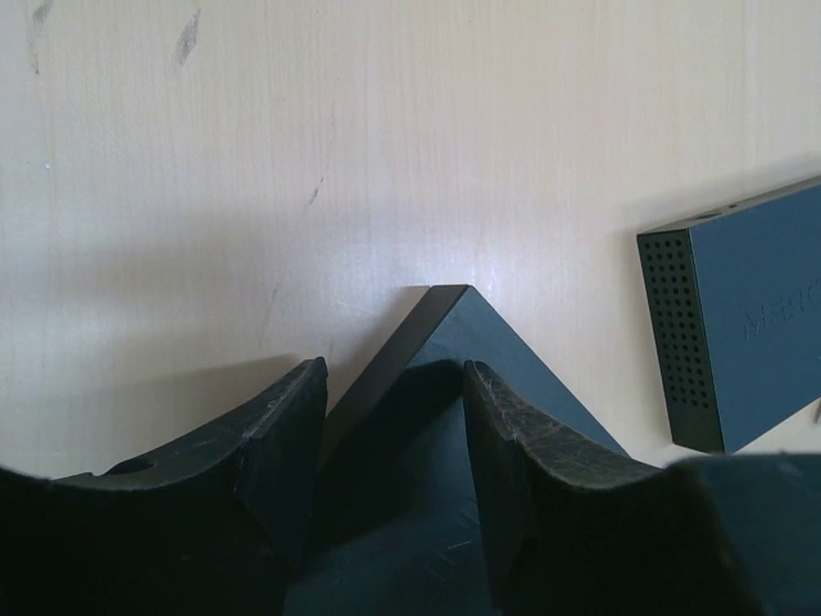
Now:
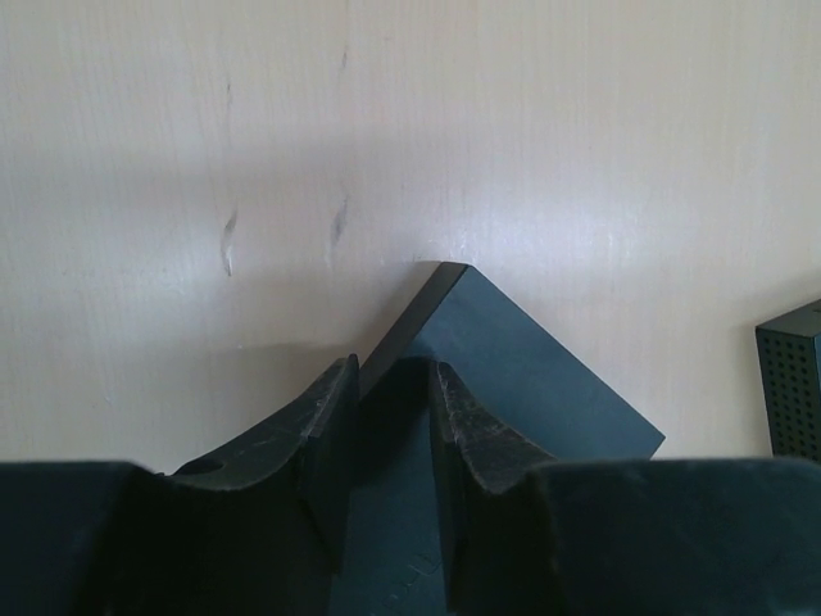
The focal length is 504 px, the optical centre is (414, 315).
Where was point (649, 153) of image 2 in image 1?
[528, 43]
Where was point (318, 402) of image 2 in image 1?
on the gripper
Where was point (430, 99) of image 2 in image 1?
out of view
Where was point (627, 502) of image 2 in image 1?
on the gripper
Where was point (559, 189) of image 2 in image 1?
[441, 59]
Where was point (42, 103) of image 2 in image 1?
out of view
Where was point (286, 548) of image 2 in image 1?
on the gripper
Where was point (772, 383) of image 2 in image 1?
[656, 290]
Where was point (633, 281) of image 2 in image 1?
[518, 168]
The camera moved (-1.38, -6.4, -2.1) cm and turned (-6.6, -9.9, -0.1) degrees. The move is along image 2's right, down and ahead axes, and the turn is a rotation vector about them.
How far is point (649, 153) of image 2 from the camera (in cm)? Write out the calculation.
Same point in image 1: (528, 43)
Lens distortion: small
With the camera's turn undone = (528, 43) rotated by (6.6, 9.9, 0.1) degrees = (638, -57)
Parallax in y = -57 − 153 = -210 px
Pixels from centre = -57 − 315 = -372 px
Depth = (focal length × move down − pixels from centre × move ahead) / parallax = (504 × (-6.4) − (-372) × (-2.1)) / (-210) = (-3225.6 − 781.2) / (-210) = -4006.8 / (-210) = 19.1 cm
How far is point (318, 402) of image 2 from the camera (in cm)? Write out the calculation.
Same point in image 1: it moves with the camera, so can't triangulate
Depth ≈ 10.7 cm
